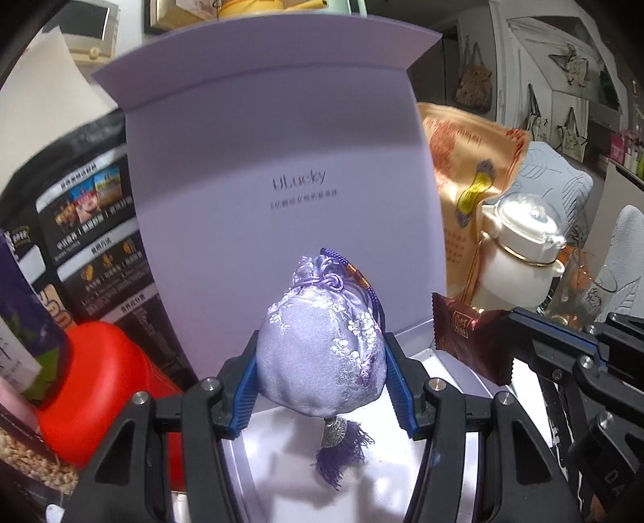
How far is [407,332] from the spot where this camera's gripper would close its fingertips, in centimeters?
10.4

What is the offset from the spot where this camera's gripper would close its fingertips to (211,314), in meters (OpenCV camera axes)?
(-0.073, -0.007, 0.021)

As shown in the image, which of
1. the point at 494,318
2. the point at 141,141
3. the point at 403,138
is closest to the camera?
the point at 494,318

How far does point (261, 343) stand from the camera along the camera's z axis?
3.76 inches

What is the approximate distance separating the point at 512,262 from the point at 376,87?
0.186m

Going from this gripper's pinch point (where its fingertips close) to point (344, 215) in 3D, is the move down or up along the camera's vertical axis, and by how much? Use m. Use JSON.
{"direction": "up", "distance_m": 0.073}

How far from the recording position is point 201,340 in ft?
0.504

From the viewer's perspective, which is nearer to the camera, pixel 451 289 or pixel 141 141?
pixel 141 141

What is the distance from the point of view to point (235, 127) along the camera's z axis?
130 millimetres

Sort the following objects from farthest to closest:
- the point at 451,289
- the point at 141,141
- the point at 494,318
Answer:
the point at 451,289 → the point at 141,141 → the point at 494,318

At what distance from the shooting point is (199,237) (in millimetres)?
140

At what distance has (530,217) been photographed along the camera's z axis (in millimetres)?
156

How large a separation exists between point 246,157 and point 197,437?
0.146m

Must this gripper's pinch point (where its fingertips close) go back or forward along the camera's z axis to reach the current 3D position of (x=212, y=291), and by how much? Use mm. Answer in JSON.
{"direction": "forward", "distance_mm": 19}

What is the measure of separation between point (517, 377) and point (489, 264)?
0.401 feet

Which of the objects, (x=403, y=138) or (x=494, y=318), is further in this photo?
(x=403, y=138)

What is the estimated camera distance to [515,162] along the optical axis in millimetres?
131

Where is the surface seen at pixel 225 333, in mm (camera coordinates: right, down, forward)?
(-65, 42, 157)

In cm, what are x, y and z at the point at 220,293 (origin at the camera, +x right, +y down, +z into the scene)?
(-6.5, 1.4, 15.1)

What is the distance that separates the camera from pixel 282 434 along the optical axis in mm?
183

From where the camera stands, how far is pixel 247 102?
128 mm

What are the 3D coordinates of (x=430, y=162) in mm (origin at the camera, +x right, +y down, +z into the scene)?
(89, -88, 171)

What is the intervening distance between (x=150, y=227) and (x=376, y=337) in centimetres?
14.6

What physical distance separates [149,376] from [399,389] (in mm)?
131

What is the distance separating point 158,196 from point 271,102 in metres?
0.095

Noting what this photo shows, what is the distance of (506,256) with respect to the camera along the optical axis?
17.7cm

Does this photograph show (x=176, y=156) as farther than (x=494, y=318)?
Yes
